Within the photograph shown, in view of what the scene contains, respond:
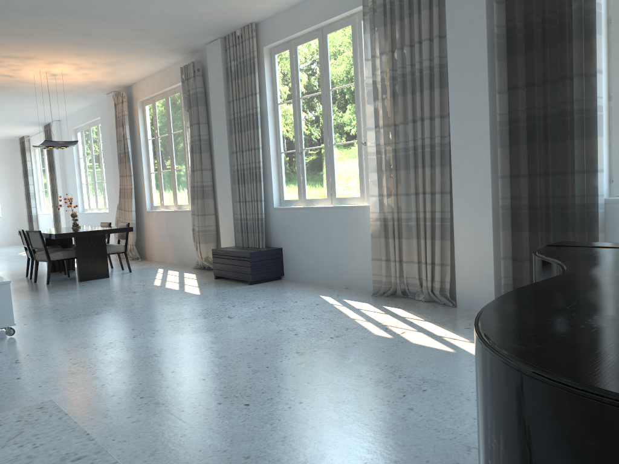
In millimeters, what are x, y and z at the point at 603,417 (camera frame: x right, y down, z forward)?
(371, 225, 676)

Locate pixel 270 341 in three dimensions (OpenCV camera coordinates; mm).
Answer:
(-291, 768, 3999)

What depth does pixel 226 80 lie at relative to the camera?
7268 millimetres

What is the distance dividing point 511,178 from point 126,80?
7.47m

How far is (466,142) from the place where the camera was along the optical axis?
447 cm

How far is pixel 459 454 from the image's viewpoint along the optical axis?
85.5 inches

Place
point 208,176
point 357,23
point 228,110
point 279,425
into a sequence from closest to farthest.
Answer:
1. point 279,425
2. point 357,23
3. point 228,110
4. point 208,176

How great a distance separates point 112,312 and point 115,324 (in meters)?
0.57

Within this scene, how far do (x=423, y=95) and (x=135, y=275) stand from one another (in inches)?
206

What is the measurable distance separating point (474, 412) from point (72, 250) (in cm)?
688

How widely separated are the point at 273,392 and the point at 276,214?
159 inches

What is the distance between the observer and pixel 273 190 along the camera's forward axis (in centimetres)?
684

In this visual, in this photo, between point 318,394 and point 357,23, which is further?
point 357,23

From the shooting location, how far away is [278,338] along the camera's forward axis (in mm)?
4068

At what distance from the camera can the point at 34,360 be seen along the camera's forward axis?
12.7 ft

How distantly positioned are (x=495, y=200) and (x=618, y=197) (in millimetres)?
903

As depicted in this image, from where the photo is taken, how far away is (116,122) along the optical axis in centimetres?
1011

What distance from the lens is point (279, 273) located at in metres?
6.79

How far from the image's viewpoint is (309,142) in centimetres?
636

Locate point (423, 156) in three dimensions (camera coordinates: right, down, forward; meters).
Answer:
(1.04, -0.75, 4.89)

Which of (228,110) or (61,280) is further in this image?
(61,280)

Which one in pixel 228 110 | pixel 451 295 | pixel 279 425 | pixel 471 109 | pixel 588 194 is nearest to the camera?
pixel 279 425

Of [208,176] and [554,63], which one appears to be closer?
[554,63]
